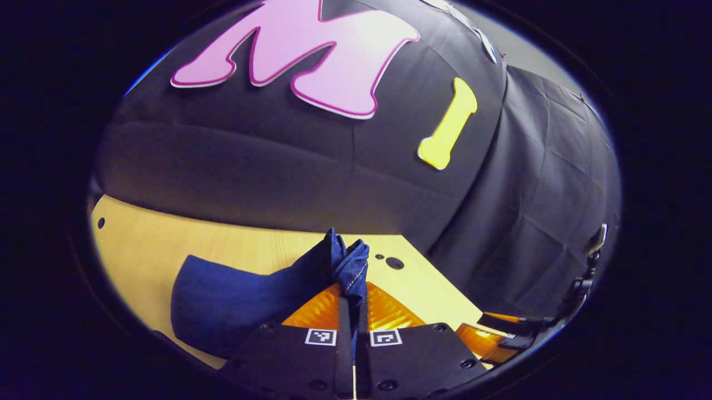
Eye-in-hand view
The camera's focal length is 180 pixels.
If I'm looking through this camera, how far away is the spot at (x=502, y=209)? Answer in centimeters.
51.0 centimeters.
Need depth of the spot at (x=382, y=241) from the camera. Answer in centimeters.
46.6 centimeters.
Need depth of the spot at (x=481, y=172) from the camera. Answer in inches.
20.1 inches.
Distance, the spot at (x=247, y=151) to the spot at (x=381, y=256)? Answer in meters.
0.373 meters.
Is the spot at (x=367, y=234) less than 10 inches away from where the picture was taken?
No.
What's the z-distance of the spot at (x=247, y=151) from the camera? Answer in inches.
9.6 inches.
